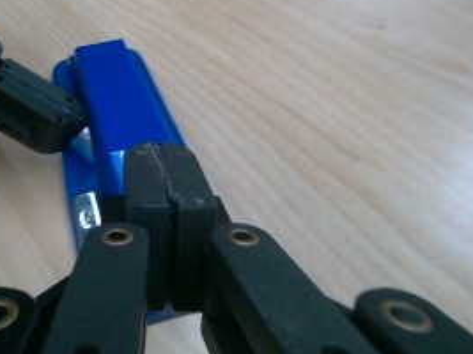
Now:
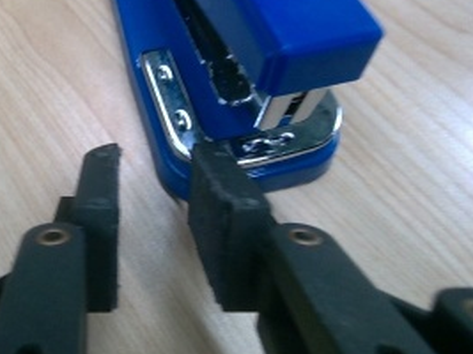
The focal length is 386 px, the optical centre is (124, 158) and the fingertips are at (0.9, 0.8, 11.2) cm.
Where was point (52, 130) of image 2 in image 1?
[0, 259]
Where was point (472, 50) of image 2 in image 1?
[362, 176]
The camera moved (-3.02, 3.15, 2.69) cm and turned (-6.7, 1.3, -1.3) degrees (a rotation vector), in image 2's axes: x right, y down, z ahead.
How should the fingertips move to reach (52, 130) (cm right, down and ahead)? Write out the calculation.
Match in image 1: (0, 259)
Lens distortion: small
With the camera's turn undone = (0, 259) rotated by (6.7, -1.3, 1.3) degrees = (-9, 210)
Disparity in y = 210 - 130 = 80 px
Pixels from centre = 210 - 158 = 52 px
Depth = (focal length * move down - pixels from centre * move ahead) / disparity = (386 * 3.15 - 52 * 2.69) / 80 = (1215.9 - 139.88) / 80 = 1076.02 / 80 = 13.5 cm
Right of the camera = (x - centre x) * depth / focal length = (52 - 124) * 13.5 / 386 = -2.5 cm
Down from the camera = (y - centre y) * depth / focal length = (130 - 158) * 13.5 / 386 = -1.0 cm
Offset = (right, down, depth) - fingertips = (-2.5, -1.0, 13.5) - (0.9, 0.8, 11.2) = (-3.4, -1.8, 2.3) cm
If I closed now, would that point be between the fingertips? no
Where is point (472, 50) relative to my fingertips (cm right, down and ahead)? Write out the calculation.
Match in image 1: (362, 176)
Lens distortion: small
With the camera's turn undone = (362, 176) rotated by (6.7, -1.3, 1.3) degrees = (350, 136)
Disparity in x = 350 - 472 = -122 px
Pixels from centre = 350 - 124 = 226 px
Depth = (focal length * move right - pixels from centre * move ahead) / disparity = (386 * (-3.02) - 226 * 2.69) / (-122) = (-1165.72 - 607.94) / (-122) = -1773.66 / (-122) = 14.5 cm
Right of the camera = (x - centre x) * depth / focal length = (472 - 124) * 14.5 / 386 = 13.1 cm
Down from the camera = (y - centre y) * depth / focal length = (50 - 158) * 14.5 / 386 = -4.1 cm
Offset = (right, down, depth) - fingertips = (13.1, -4.1, 14.5) - (0.9, 0.8, 11.2) = (12.2, -4.9, 3.3) cm
If I closed now, would that point be between the fingertips? no
